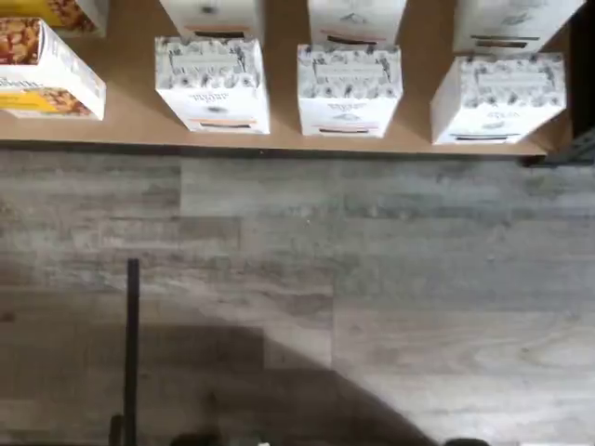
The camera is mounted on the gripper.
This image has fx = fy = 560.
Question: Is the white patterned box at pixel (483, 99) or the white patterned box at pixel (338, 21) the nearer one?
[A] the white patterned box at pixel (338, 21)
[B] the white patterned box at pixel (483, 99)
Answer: B

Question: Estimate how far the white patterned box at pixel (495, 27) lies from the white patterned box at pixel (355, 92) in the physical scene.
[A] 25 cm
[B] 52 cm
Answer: A

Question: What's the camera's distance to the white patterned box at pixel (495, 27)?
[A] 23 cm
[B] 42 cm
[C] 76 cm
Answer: C

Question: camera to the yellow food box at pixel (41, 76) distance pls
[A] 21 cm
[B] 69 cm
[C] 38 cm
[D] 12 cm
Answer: B

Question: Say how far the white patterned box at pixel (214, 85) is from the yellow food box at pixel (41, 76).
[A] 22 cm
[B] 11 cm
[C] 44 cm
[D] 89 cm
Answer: A

